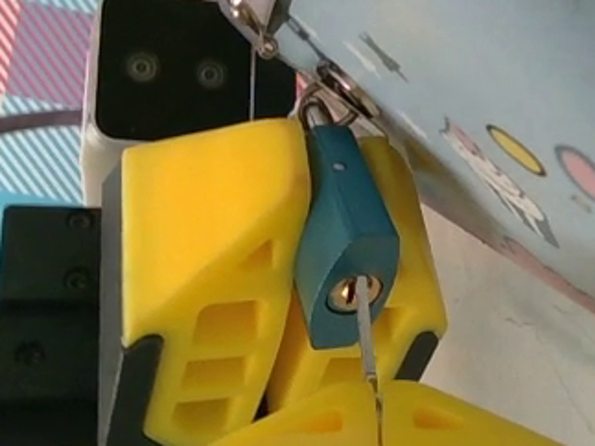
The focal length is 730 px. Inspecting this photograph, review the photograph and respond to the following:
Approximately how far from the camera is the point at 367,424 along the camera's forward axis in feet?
0.26

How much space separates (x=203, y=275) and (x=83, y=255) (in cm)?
7.1

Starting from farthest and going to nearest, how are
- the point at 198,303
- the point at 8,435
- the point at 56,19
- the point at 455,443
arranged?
1. the point at 56,19
2. the point at 8,435
3. the point at 198,303
4. the point at 455,443

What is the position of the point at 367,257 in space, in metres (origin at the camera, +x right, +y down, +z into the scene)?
(0.011, 0.005, 0.109)

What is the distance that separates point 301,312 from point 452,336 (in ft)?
0.90

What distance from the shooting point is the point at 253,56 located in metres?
0.20

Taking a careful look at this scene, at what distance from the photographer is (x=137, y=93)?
0.19 metres

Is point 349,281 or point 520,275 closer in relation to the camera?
point 349,281

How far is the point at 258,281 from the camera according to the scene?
0.379 ft

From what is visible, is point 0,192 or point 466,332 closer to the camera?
point 466,332

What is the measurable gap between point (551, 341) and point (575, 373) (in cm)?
2.3

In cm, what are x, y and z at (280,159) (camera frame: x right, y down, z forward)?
(-0.2, -1.0, 11.3)

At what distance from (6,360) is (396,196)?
92 mm

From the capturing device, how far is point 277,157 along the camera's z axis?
0.373 ft

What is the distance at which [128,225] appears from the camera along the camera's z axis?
0.395ft

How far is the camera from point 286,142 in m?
0.11

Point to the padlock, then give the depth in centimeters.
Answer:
[345, 234], 10.6 centimeters

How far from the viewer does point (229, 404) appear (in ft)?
0.43

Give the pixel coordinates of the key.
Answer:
[369,347]
